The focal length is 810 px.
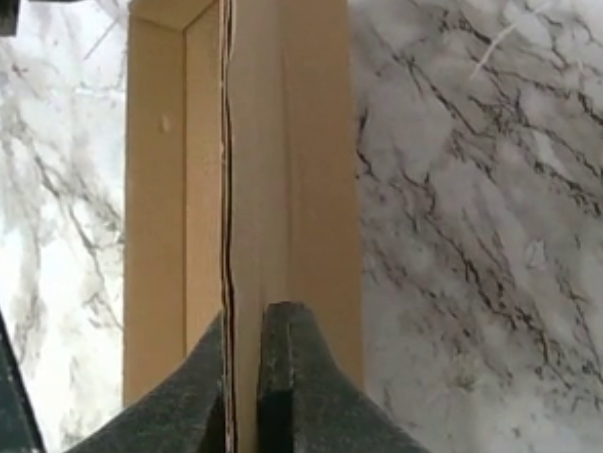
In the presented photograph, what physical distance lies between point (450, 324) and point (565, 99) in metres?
0.093

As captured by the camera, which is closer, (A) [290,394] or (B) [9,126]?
(A) [290,394]

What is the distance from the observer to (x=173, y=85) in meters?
0.365

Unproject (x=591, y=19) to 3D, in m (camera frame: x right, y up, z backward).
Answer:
(0.103, 0.074, -0.286)

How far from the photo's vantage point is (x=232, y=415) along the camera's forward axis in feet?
0.298

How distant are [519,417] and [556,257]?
5.9 centimetres

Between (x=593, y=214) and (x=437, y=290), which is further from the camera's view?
(x=437, y=290)

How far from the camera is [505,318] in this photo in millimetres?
296

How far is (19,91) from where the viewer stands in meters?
0.457

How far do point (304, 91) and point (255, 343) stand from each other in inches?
5.83

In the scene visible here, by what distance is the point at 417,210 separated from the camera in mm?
318

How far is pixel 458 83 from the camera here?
1.025 ft

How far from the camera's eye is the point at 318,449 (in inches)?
3.17

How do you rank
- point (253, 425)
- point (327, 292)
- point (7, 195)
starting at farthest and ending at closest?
1. point (7, 195)
2. point (327, 292)
3. point (253, 425)

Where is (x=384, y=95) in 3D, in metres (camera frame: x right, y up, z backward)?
(0.034, 0.054, -0.330)

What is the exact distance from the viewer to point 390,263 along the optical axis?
1.059ft

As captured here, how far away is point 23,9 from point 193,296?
0.725ft

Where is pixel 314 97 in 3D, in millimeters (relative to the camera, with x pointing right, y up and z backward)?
(4, 40, -251)

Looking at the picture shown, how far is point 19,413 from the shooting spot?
17.28 inches

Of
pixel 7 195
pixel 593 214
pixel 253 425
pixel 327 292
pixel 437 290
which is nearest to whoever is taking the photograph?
pixel 253 425

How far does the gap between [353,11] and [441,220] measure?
0.098 m

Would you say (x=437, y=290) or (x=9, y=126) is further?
(x=9, y=126)

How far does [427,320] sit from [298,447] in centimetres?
23.8
